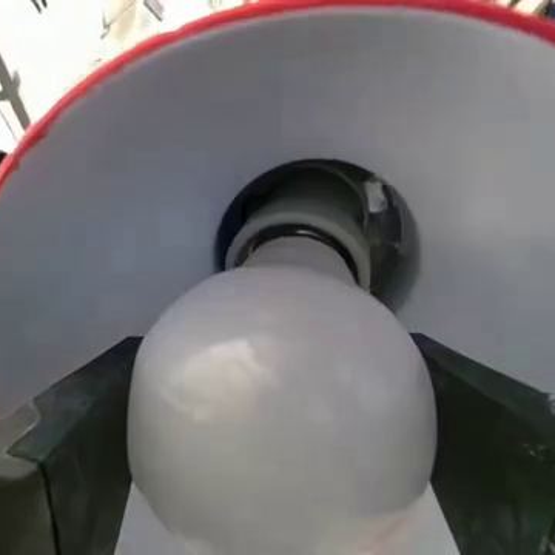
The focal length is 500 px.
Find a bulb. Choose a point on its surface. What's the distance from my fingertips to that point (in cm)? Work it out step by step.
Where the fingertips would meet: at (281, 361), depth ≈ 10.9 cm
Bulb: at (284, 417), depth ≈ 7.6 cm
Forward = object depth - fingertip depth = 7.6 - 10.9 = -3.3 cm
Right of the fingertips ≈ -0.3 cm
Down from the fingertips ≈ 0.3 cm
Total distance = √(forward² + right² + down²) = √((-3.3)² + (-0.3)² + 0.3²) = 3.3 cm
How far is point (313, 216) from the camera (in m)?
0.114
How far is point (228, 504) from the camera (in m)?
0.076
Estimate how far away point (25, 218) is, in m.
0.119
